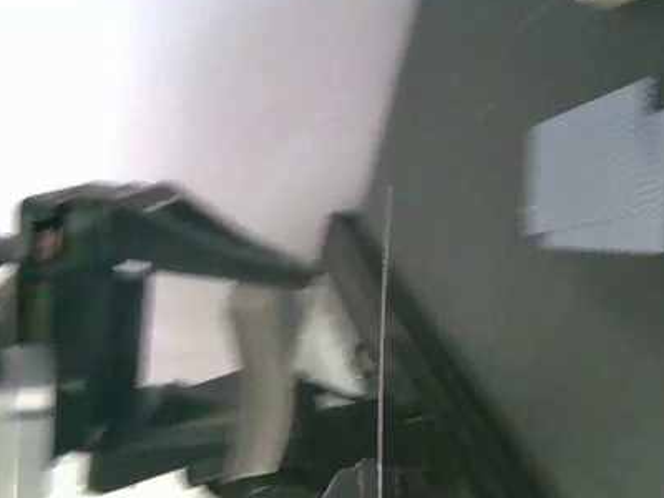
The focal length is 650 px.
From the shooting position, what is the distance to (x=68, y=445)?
0.233 m

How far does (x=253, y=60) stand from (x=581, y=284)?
40.3cm

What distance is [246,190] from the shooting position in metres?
0.668

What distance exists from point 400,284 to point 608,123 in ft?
0.774

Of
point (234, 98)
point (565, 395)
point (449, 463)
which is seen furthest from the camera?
point (234, 98)

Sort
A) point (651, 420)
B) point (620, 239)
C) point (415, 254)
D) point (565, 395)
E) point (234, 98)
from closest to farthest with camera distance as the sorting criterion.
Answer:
point (651, 420)
point (620, 239)
point (565, 395)
point (415, 254)
point (234, 98)

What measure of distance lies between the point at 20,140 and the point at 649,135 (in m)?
0.529

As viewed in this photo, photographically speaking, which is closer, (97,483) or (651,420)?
(97,483)

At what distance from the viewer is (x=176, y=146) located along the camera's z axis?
632mm

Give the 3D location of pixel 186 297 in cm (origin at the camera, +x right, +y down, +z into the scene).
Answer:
(-15.6, 5.3, 70.9)

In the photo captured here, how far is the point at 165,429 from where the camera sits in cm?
25.0

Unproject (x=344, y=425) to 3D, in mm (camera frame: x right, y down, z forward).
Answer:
(8, 111, 406)

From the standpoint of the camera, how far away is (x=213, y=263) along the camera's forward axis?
23.1cm

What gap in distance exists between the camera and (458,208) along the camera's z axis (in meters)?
0.439

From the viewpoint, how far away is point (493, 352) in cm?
38.1

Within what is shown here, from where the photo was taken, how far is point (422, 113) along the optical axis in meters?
0.507

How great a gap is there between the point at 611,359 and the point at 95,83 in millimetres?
494

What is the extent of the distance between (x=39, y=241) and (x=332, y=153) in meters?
0.468

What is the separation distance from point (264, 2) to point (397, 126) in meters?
0.168

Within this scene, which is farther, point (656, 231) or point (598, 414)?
point (598, 414)

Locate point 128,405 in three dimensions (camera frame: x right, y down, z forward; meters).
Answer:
(-0.076, 0.059, 0.246)

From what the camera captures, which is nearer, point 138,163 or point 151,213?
point 151,213

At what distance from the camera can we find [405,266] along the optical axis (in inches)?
20.06
